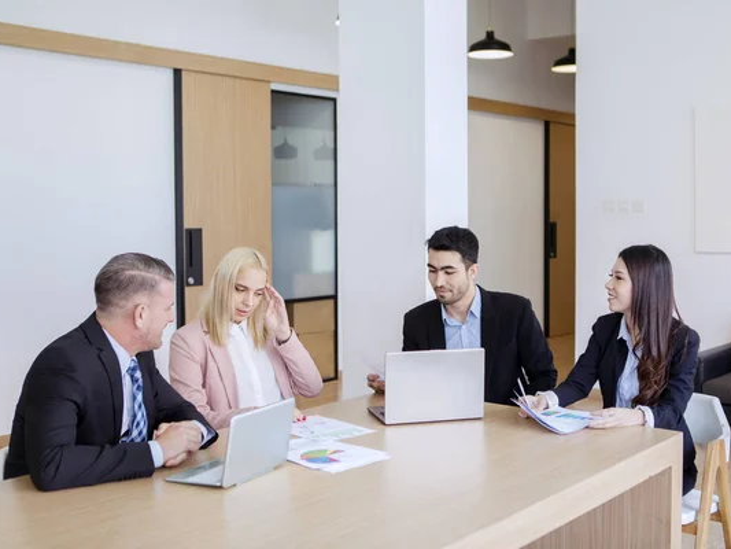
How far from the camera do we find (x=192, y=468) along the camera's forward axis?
2648 mm

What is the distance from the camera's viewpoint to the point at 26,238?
20.5 feet

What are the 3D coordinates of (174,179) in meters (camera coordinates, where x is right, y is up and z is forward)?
(-1.37, 0.69, 7.11)

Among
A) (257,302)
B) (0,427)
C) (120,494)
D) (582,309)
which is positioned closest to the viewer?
(120,494)

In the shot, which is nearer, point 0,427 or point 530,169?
point 0,427

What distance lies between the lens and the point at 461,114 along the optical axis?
4.71 meters

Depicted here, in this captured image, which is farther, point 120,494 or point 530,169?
point 530,169

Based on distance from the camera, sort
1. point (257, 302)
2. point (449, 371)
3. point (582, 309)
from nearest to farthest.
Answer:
point (449, 371), point (257, 302), point (582, 309)

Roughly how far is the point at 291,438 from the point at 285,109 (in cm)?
528

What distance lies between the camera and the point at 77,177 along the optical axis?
651 cm

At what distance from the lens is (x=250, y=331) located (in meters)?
3.86

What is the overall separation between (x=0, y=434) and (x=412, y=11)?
149 inches

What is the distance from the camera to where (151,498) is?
2.40 metres

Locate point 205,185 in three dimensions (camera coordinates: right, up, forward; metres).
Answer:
(-1.18, 0.65, 7.24)

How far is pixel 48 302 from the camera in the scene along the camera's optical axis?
6.40 m

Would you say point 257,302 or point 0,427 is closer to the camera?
point 257,302

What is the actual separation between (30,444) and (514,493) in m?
1.24

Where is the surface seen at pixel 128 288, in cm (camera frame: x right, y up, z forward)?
(-67, -4, 280)

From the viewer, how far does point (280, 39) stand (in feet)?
25.5

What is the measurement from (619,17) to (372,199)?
11.2ft

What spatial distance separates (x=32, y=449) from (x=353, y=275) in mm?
2558

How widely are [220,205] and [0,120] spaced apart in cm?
177

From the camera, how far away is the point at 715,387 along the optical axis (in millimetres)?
6055
